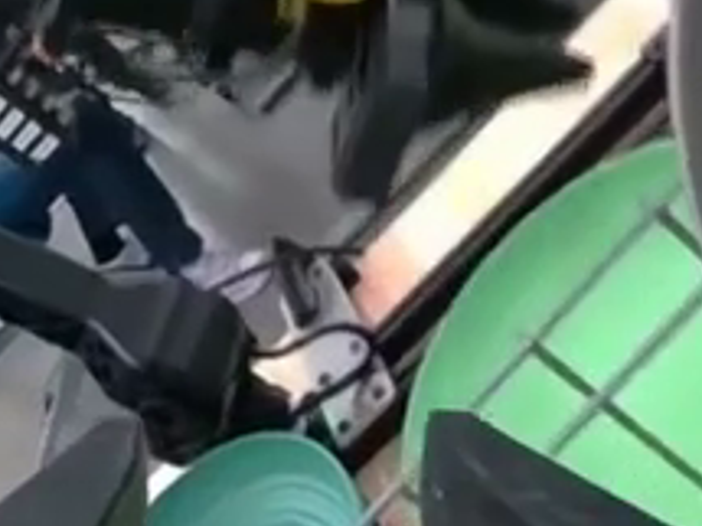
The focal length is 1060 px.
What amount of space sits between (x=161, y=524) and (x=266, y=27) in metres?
0.332

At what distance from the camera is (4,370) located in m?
3.481

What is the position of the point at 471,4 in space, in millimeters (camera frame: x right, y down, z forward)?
(44, -99, 420)

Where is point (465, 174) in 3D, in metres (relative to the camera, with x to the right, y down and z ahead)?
(0.075, -0.061, 0.756)

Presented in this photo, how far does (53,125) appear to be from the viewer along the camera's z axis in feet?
7.047

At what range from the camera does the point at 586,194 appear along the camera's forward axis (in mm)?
596

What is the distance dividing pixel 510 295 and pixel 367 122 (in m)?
0.273

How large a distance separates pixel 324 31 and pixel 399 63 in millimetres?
47

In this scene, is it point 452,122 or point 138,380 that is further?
point 138,380

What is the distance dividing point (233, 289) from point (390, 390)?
8.57 inches

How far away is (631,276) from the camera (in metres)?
0.588

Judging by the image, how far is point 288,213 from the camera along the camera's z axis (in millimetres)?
2588

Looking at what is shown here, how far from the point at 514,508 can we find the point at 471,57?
0.339 meters

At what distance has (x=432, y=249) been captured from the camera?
726 mm

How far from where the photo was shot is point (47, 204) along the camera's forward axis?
7.295 ft

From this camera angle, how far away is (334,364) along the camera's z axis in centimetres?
69.1

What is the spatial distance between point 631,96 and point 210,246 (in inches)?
86.14

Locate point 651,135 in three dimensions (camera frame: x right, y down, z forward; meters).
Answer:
(0.168, -0.073, 0.643)

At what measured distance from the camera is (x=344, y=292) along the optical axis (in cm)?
77.0
